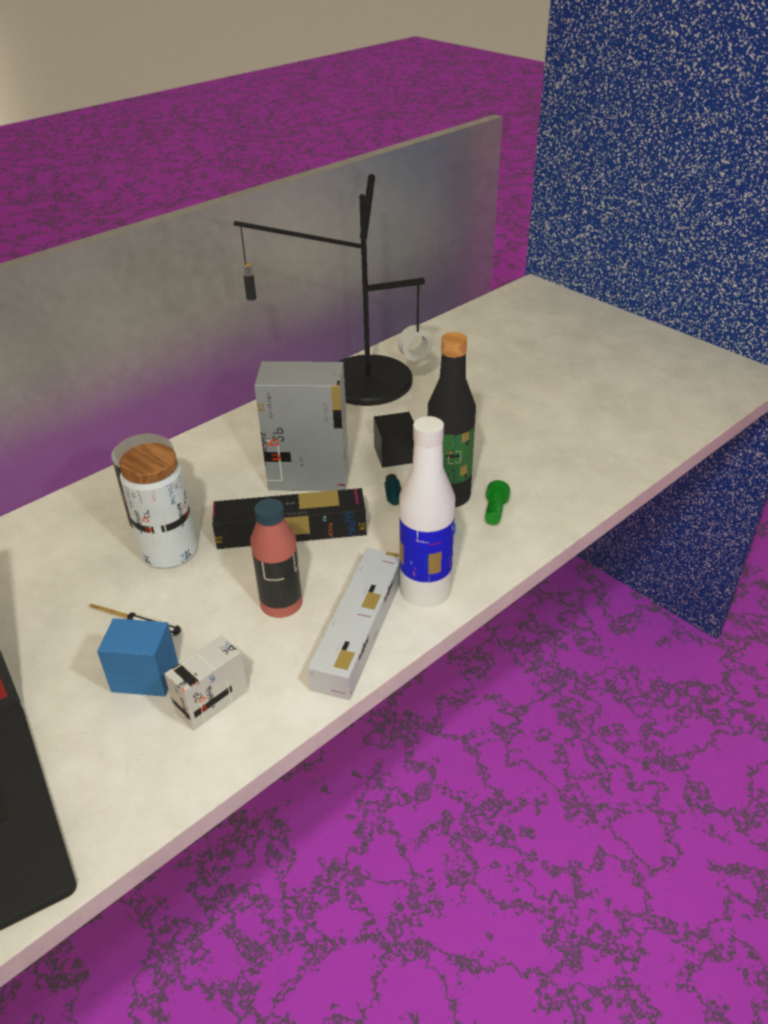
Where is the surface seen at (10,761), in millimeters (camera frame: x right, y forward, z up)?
(-357, 819, -238)

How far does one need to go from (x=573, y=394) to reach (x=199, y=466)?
0.580 meters

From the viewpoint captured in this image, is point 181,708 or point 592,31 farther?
point 592,31

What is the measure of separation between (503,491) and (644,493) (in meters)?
0.199

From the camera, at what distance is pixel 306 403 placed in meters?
1.065

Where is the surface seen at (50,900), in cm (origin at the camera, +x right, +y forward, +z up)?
(-27.9, 71.6, -32.5)

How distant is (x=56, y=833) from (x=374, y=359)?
0.875 meters

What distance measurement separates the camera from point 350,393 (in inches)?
51.84

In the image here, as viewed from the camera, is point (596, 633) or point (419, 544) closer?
point (419, 544)

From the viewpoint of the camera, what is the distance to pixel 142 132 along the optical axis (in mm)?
4543

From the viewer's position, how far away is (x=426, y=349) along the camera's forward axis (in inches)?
50.13

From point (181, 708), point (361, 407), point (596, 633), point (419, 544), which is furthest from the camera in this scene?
point (596, 633)

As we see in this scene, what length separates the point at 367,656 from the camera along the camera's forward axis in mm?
919

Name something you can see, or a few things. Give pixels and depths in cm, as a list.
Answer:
- block [137, 656]: 85.2 cm
- bottle [455, 415]: 103.1 cm

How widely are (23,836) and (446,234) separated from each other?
1267 mm

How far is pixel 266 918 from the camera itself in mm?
1317

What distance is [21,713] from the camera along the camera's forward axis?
2.828ft

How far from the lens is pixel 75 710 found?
878 mm
